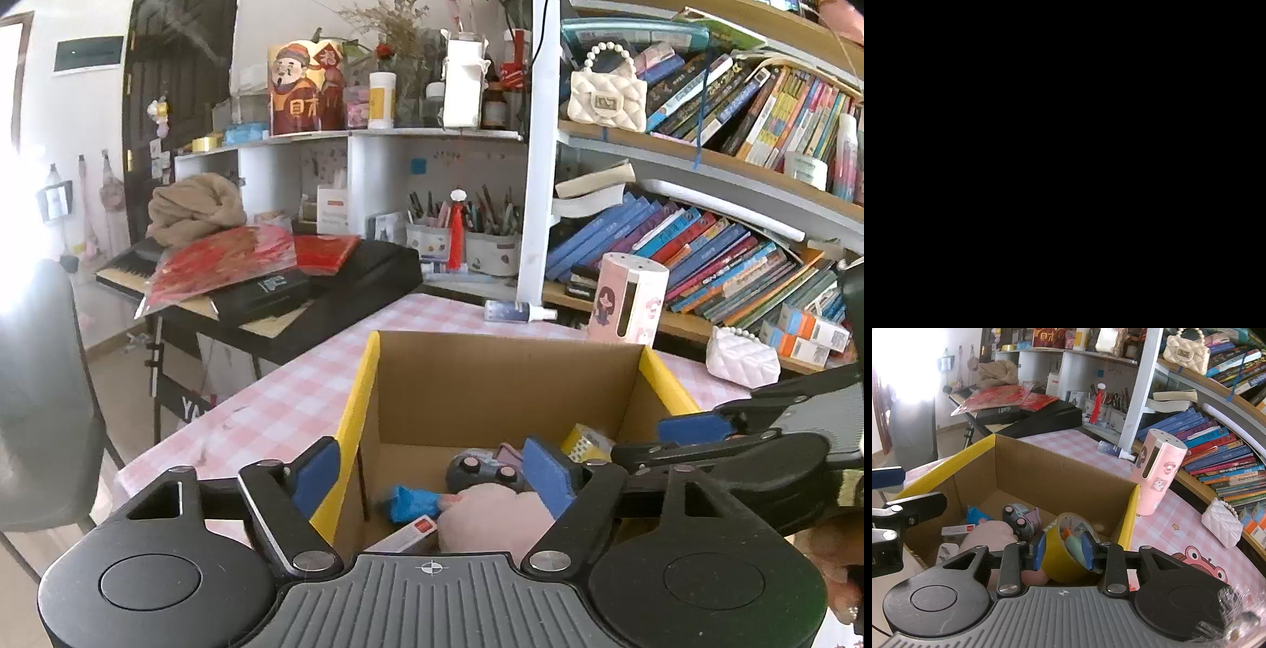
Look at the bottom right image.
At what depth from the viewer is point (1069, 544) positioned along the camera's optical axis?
20.3 cm

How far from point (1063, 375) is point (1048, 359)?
1.378 ft

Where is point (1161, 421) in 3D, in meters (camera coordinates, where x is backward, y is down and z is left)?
(-0.490, -0.221, -0.311)

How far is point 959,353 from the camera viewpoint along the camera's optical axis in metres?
1.550

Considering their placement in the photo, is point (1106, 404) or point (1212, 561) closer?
point (1212, 561)

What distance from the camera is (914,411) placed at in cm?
73.5

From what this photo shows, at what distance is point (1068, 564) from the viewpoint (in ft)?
0.615

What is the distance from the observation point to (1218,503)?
0.336 meters

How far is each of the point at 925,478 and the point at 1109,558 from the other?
8.40 inches

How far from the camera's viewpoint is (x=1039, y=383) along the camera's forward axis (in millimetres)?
1015

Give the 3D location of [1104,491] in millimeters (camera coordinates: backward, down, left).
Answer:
(-249, 0, -58)

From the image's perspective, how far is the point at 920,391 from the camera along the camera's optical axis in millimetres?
719

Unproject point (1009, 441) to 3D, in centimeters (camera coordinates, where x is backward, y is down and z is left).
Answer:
(-27.2, -7.8, 8.2)

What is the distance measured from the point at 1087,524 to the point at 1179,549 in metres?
0.212

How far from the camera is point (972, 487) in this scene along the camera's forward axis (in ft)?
0.889

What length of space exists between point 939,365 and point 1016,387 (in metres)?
1.762

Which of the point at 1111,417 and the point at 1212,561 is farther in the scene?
the point at 1111,417

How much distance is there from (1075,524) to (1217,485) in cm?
49.3

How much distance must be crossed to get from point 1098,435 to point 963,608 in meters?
0.681

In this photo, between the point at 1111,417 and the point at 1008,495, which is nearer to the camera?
the point at 1008,495

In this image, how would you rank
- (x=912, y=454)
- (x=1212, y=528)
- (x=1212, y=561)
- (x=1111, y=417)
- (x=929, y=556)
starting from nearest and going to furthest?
(x=929, y=556), (x=1212, y=561), (x=1212, y=528), (x=1111, y=417), (x=912, y=454)

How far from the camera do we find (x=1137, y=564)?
8.2 centimetres

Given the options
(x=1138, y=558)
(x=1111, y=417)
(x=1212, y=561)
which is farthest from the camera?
(x=1111, y=417)
